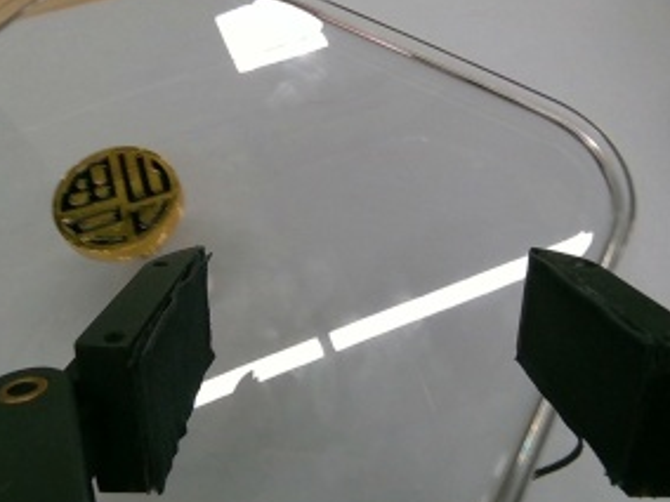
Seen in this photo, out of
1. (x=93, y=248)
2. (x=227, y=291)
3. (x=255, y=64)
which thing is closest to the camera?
(x=93, y=248)

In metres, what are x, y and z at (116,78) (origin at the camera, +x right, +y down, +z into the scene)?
(-0.086, -0.068, 0.198)

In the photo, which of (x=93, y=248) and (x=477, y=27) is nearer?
(x=93, y=248)

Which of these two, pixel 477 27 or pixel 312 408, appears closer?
pixel 312 408

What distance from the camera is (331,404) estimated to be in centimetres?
14.4

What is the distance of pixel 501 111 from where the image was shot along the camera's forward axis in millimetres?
194

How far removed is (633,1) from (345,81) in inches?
5.25

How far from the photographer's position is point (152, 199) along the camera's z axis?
0.134 m

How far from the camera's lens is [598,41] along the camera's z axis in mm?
212

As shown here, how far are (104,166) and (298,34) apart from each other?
109mm

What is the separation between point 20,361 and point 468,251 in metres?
0.141

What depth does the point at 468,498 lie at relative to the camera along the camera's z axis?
134mm

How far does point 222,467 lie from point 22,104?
0.156 meters

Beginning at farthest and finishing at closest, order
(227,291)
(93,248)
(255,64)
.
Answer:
(255,64)
(227,291)
(93,248)

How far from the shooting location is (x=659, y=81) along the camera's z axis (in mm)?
202

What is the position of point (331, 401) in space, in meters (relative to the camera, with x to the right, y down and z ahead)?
(-0.001, 0.043, 0.145)

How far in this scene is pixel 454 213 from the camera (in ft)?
0.567

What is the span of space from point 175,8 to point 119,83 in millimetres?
46

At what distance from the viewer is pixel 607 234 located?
170 millimetres

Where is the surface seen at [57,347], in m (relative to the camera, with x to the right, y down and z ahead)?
(-0.083, 0.029, 0.150)

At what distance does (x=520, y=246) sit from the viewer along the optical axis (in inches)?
6.60

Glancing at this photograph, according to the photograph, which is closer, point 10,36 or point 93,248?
point 93,248

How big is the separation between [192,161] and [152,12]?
0.083m
